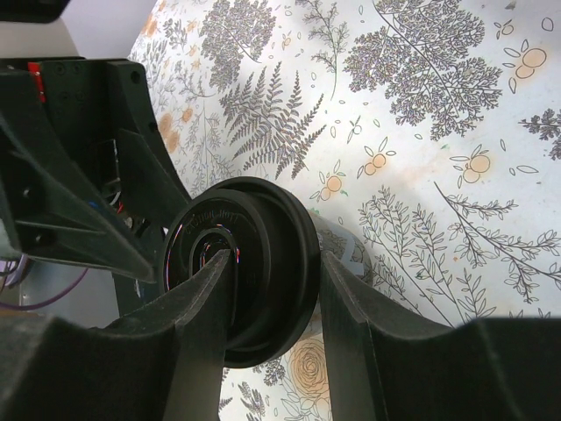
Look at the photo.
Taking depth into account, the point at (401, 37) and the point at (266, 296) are 21 cm apart.
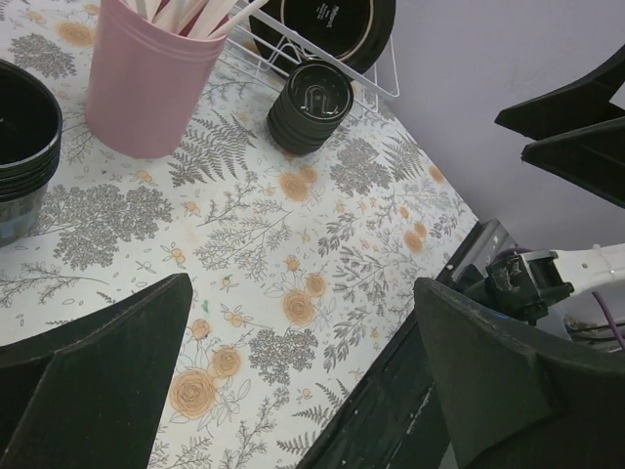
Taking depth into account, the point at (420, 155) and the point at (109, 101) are 58 cm apart.
